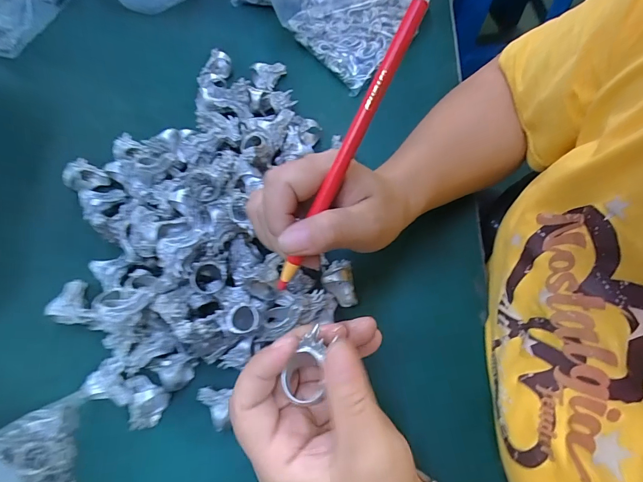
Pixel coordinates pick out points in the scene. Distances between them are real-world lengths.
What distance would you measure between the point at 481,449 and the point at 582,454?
121mm

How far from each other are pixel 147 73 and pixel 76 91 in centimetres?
7.9

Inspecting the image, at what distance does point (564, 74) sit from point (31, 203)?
45.8 centimetres

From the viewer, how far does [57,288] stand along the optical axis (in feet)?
1.13

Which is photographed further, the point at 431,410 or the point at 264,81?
the point at 264,81

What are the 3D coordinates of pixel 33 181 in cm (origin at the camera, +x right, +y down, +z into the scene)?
(-27.9, -5.8, 37.2)

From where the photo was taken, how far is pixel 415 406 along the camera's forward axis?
30.5cm

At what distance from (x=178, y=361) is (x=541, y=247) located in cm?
27.6

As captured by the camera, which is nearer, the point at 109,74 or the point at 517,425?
the point at 517,425

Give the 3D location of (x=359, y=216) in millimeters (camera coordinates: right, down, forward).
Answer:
(22, -14, 207)

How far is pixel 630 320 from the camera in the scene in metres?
0.18

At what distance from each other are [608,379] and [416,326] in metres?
0.15

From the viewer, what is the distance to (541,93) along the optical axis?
253mm

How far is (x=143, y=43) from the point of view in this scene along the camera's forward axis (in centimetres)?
42.1

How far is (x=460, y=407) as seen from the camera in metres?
0.30

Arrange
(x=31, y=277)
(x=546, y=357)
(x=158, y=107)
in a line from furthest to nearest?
1. (x=158, y=107)
2. (x=31, y=277)
3. (x=546, y=357)

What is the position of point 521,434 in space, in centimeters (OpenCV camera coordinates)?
(12.0, 11.5, 21.8)

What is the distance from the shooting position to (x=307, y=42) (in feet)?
1.33

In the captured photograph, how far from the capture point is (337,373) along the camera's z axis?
0.546ft

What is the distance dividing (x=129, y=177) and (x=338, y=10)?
274 millimetres

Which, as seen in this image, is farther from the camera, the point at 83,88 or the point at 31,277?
the point at 83,88

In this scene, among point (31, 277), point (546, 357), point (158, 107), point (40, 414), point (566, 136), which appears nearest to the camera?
point (546, 357)

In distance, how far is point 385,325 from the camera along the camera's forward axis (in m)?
0.32
